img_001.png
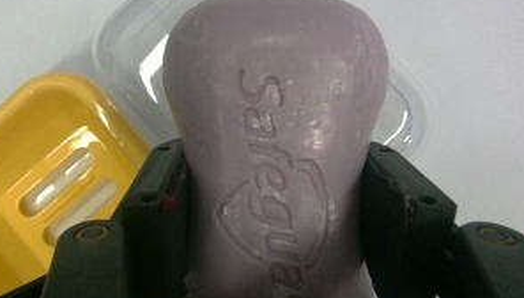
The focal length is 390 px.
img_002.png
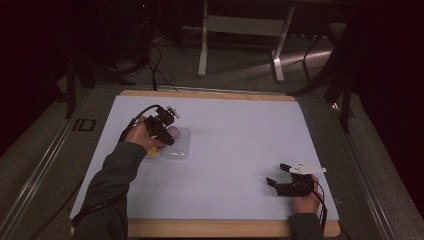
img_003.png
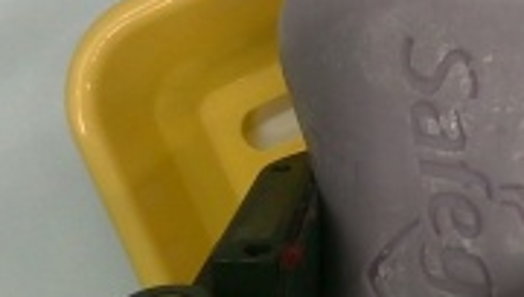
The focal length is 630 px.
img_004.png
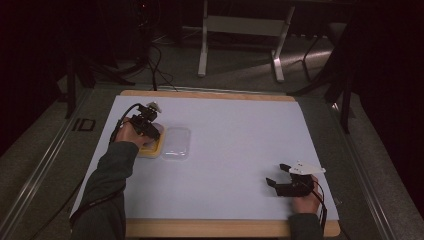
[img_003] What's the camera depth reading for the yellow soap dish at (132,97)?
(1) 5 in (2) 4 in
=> (1)
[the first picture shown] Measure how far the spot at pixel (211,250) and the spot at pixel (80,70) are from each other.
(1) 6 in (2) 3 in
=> (1)
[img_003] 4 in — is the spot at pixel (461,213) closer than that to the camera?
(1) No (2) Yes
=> (2)
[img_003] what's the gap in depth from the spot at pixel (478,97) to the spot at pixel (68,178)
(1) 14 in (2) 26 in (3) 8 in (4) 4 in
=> (4)
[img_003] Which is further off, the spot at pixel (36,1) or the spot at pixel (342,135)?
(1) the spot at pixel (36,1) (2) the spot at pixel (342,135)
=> (1)
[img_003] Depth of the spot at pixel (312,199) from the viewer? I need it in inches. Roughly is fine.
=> 3 in
